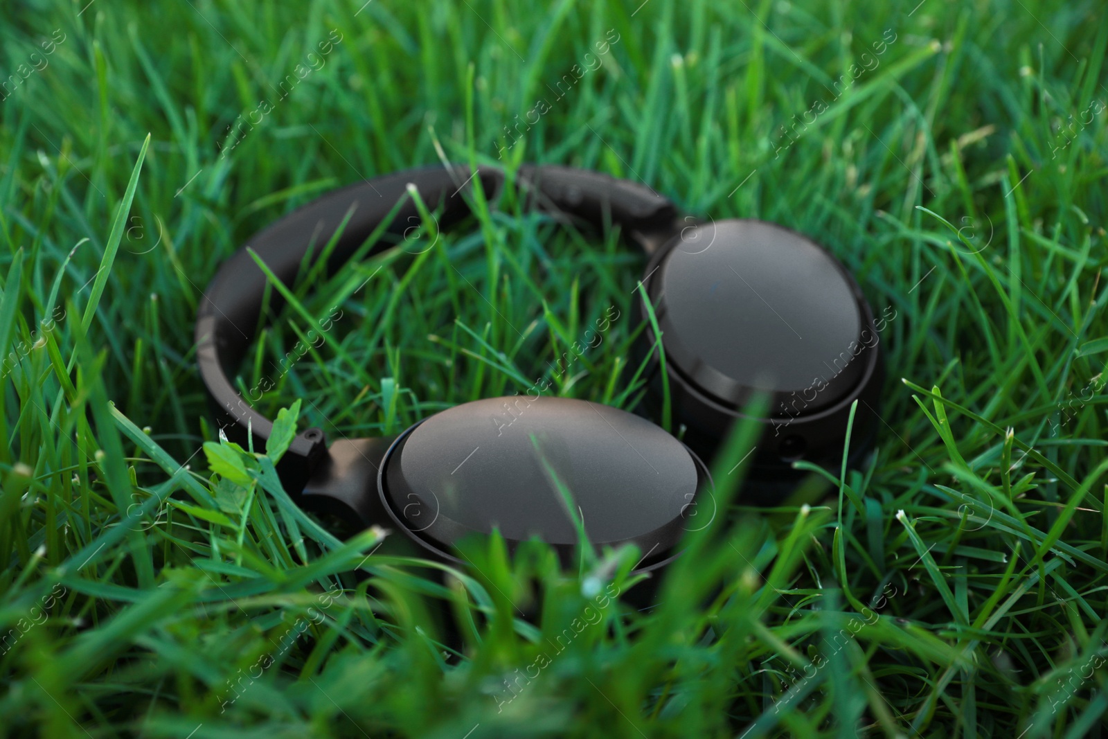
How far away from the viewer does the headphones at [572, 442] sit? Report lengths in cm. 24.8
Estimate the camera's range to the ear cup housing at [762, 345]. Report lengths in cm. 26.8
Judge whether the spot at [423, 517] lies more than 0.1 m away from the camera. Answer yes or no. Yes.
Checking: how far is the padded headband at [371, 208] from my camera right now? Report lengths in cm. 32.0
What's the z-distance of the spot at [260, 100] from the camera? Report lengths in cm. 39.3
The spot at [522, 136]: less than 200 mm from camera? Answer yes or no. No.
